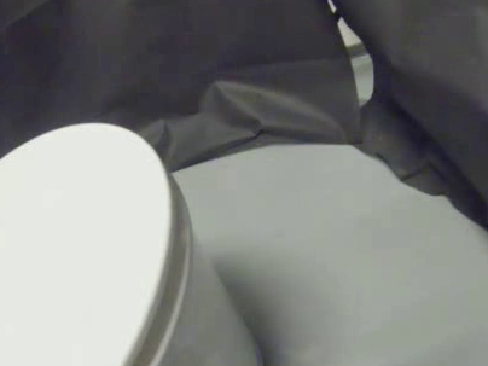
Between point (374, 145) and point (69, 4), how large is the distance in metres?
0.740

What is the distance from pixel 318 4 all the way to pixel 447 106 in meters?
0.382

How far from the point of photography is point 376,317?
1.741ft

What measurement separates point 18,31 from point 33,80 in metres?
0.153

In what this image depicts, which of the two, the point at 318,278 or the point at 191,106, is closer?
the point at 318,278

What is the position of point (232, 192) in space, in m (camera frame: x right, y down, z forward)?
(-0.024, 0.023, 0.828)

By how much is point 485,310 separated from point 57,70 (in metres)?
1.003

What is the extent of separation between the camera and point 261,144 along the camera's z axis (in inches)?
35.74

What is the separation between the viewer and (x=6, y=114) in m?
0.794

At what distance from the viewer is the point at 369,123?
32.01 inches

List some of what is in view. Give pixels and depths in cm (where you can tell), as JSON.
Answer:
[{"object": "grey floor", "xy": [408, 325], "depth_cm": 50.4}, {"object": "bowl", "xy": [209, 337]}]

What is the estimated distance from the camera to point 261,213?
75.8cm

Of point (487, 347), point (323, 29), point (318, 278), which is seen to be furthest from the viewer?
point (323, 29)

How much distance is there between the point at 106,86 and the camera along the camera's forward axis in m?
0.896

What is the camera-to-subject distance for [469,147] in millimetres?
508

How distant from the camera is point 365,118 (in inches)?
32.73

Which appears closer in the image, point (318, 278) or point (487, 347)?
point (487, 347)

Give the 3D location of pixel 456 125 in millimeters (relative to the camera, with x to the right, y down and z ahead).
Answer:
(315, -121, 514)
